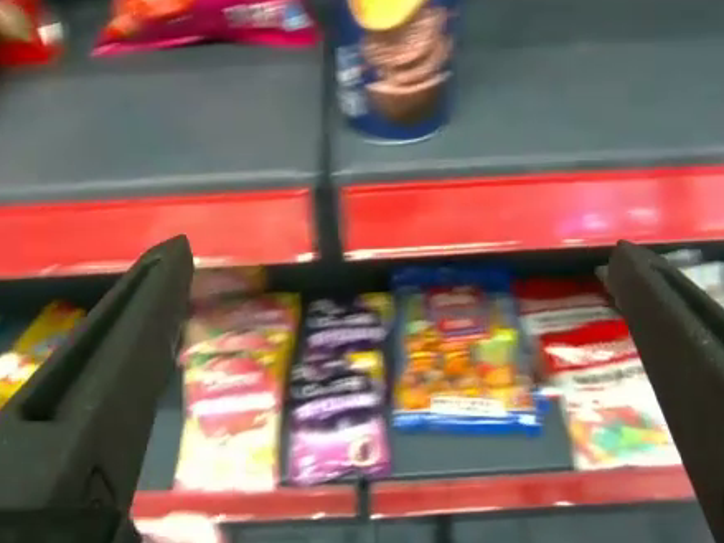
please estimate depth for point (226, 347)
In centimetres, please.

68.2 centimetres.

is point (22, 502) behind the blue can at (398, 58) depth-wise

Nope.

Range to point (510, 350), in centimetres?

65.2 centimetres.

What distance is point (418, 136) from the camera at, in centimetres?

30.1 centimetres.

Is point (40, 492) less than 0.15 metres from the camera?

Yep.

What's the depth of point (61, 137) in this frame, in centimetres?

33.7 centimetres.

